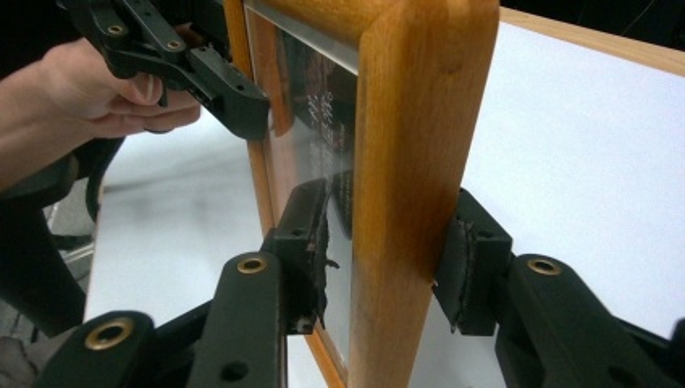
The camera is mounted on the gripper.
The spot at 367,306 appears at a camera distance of 8.2cm.
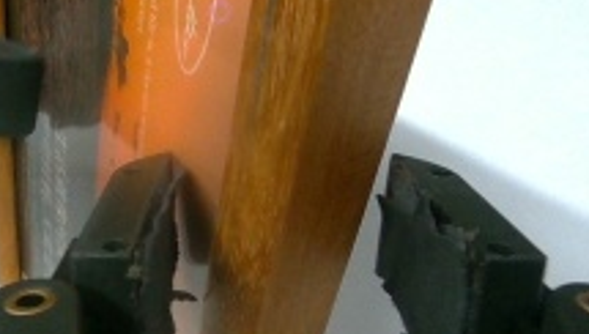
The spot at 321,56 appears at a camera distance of 6.4cm.
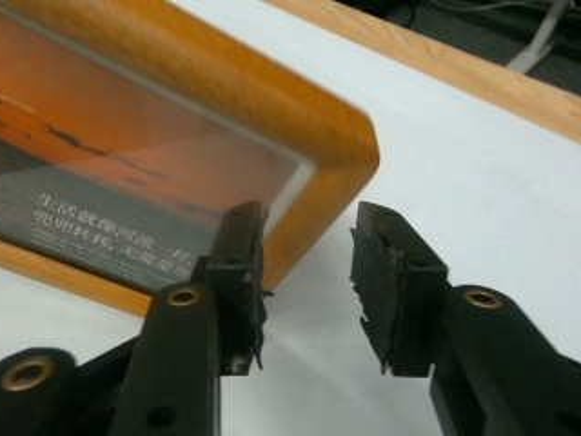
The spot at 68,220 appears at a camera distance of 13.6cm.
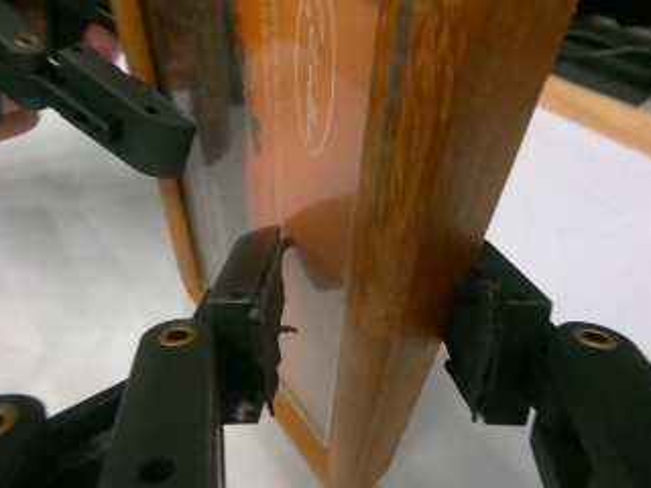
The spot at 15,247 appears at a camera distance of 23.6cm.
